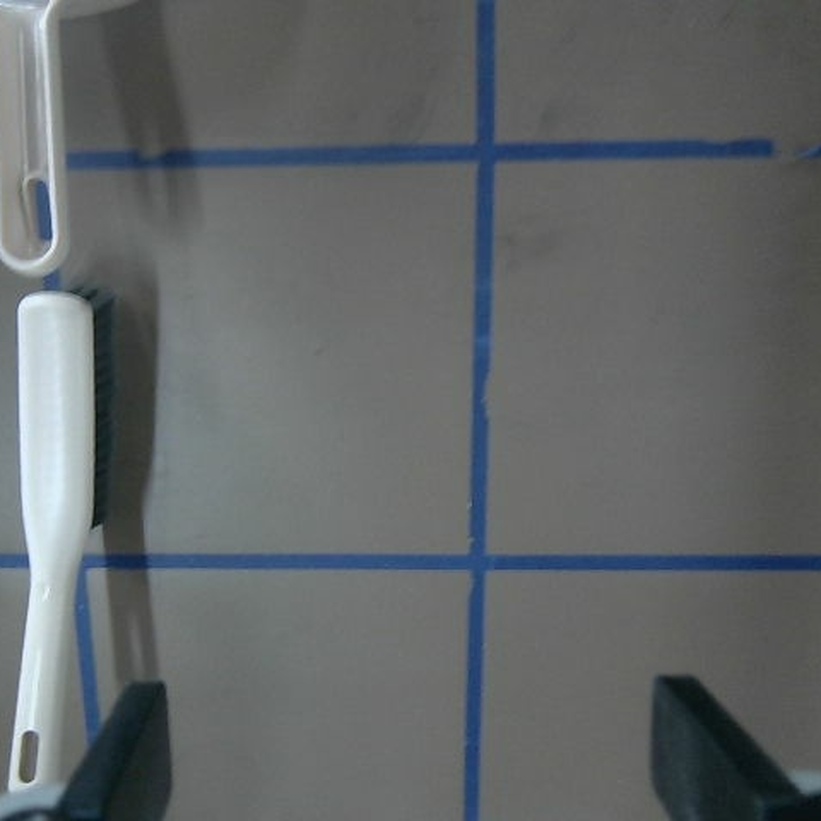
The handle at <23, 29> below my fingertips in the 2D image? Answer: no
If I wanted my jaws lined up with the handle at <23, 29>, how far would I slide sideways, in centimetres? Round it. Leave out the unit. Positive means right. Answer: -16
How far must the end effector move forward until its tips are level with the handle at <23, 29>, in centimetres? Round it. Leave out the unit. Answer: 23
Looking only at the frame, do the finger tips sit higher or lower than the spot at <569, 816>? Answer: higher
